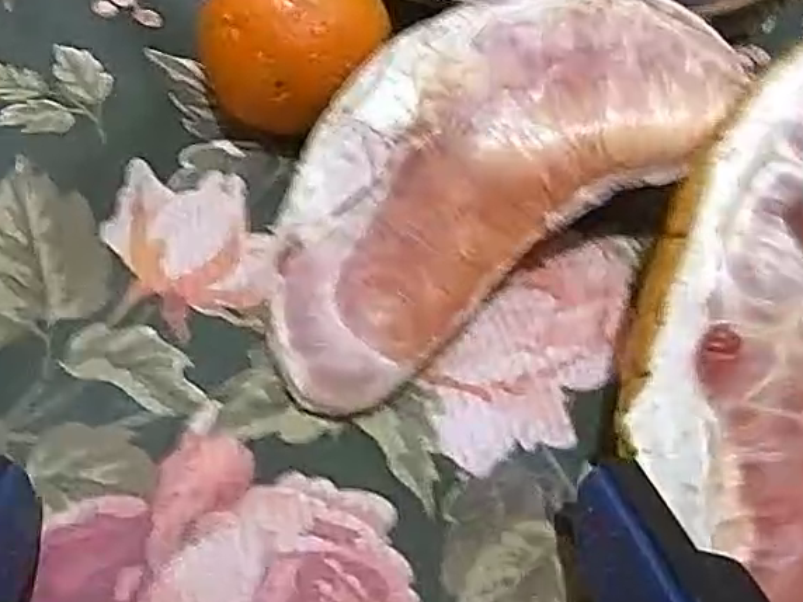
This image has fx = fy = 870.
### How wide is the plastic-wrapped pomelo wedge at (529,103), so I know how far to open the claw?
The plastic-wrapped pomelo wedge at (529,103): about 42 millimetres.

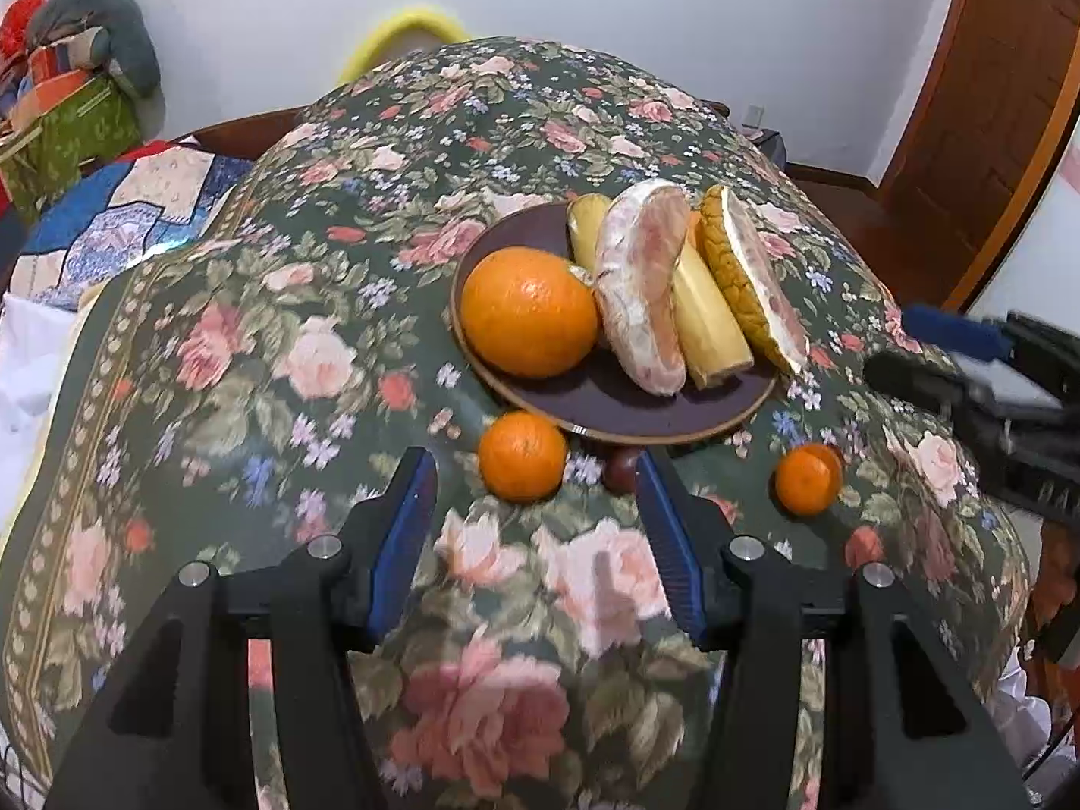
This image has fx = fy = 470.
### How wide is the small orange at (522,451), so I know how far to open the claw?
The small orange at (522,451): about 35 millimetres.

